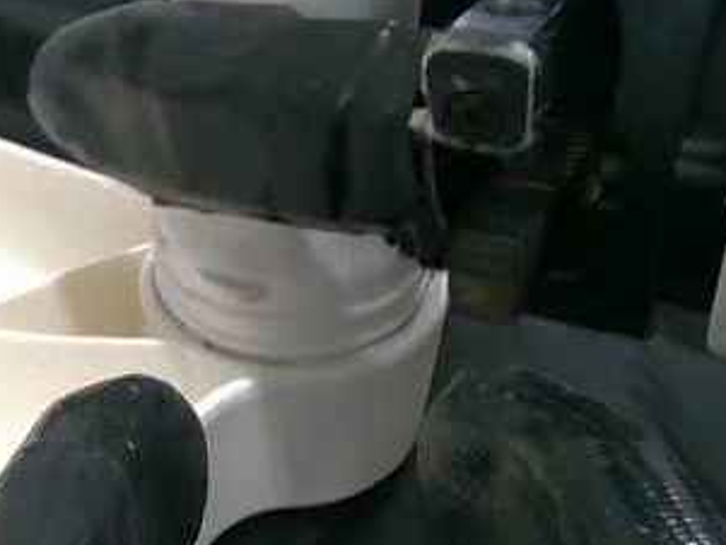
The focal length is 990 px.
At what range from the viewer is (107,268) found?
0.545ft

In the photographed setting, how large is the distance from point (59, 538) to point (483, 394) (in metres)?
0.04

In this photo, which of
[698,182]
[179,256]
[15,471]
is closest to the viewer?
[15,471]

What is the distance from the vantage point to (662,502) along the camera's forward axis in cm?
6.9

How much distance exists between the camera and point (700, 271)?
111 millimetres

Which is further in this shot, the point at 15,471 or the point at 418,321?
the point at 418,321

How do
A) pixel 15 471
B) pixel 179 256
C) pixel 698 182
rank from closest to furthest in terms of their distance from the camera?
pixel 15 471
pixel 698 182
pixel 179 256

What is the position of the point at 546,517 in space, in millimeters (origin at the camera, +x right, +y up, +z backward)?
(13, -18, -72)

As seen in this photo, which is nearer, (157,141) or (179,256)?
(157,141)

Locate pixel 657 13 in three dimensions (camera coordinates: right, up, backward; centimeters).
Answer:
(2.9, 2.5, -10.3)

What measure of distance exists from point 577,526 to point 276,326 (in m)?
0.08

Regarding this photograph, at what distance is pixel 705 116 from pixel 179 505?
0.07 m

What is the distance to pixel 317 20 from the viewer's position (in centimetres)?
11.6

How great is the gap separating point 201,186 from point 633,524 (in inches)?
2.82

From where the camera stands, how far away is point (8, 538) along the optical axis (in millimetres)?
62

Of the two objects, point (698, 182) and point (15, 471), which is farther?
point (698, 182)

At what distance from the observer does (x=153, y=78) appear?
0.12 m

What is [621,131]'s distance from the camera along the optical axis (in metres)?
0.11

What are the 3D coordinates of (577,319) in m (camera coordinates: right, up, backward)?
(0.025, -0.006, -0.119)

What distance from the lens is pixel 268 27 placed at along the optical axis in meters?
0.12

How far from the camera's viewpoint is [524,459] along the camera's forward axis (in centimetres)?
7.7
